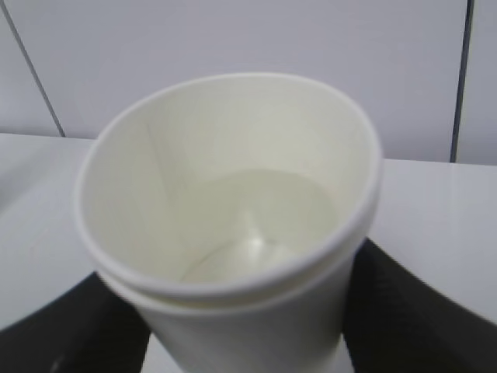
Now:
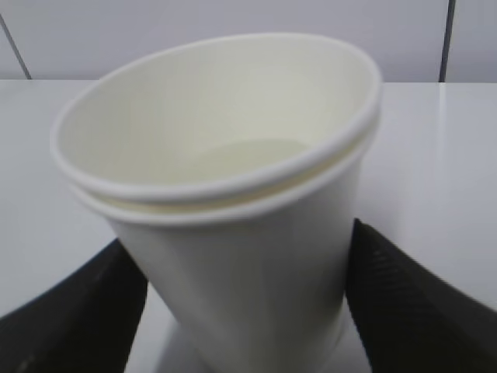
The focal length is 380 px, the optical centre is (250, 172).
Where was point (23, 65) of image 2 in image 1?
[57, 123]
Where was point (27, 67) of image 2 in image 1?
[61, 125]
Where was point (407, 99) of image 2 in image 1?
[421, 180]
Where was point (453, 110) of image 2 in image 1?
[465, 195]
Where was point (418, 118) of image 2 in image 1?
[432, 202]
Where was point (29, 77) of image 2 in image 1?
[63, 134]
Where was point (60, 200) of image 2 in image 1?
hidden
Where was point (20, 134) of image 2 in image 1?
[58, 199]
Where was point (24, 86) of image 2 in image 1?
[59, 144]
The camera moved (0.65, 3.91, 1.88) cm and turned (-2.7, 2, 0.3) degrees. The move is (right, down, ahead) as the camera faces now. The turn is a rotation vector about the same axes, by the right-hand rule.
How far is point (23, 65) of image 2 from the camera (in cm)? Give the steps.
In image 1: (57, 123)
Lens distortion: small
Corrected for the turn = (57, 123) rotated by (2.7, -2, -0.3) degrees = (38, 105)
Parallax in y = 105 - 65 = 40 px
Pixels from centre = 105 - 172 = -67 px
Depth = (focal length × move down - pixels from centre × move ahead) / parallax = (380 × 3.91 - (-67) × 1.88) / 40 = (1485.8 - (-125.96)) / 40 = 1611.76 / 40 = 40.3 cm
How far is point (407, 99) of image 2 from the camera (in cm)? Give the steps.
In image 1: (421, 180)
Lens distortion: small
Corrected for the turn = (421, 180) rotated by (2.7, -2, -0.3) degrees = (405, 161)
Parallax in y = 161 - 99 = 62 px
Pixels from centre = 161 - 172 = -11 px
Depth = (focal length × move down - pixels from centre × move ahead) / parallax = (380 × 3.91 - (-11) × 1.88) / 62 = (1485.8 - (-20.68)) / 62 = 1506.48 / 62 = 24.3 cm
